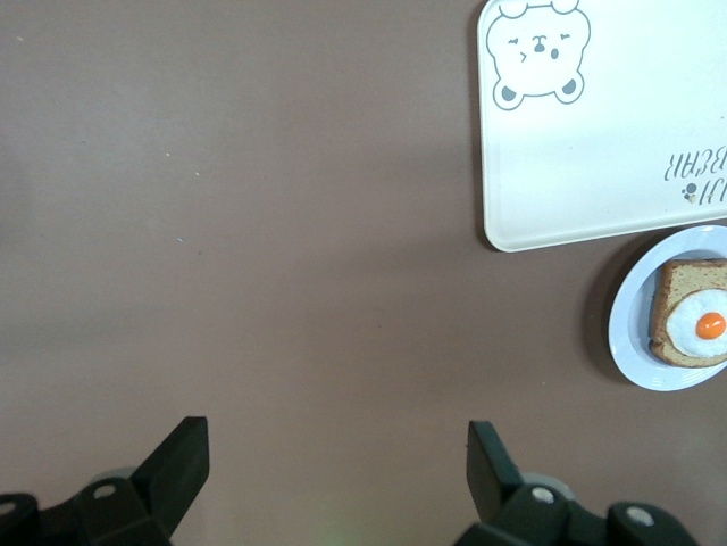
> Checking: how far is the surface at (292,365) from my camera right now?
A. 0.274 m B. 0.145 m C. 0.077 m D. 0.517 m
D.
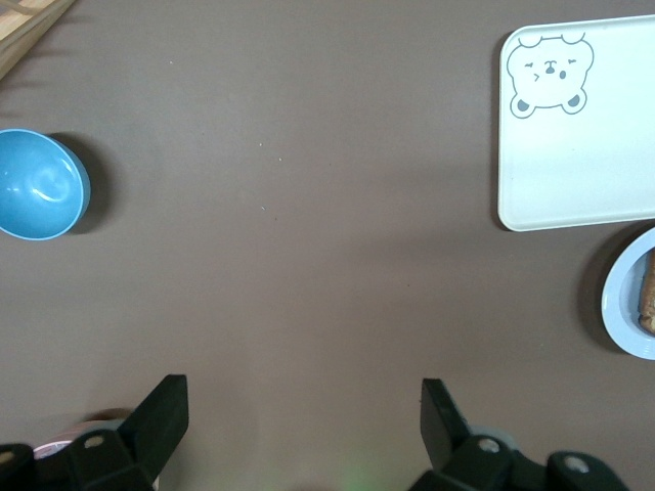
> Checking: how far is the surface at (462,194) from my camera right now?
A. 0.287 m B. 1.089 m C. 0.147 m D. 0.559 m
D.
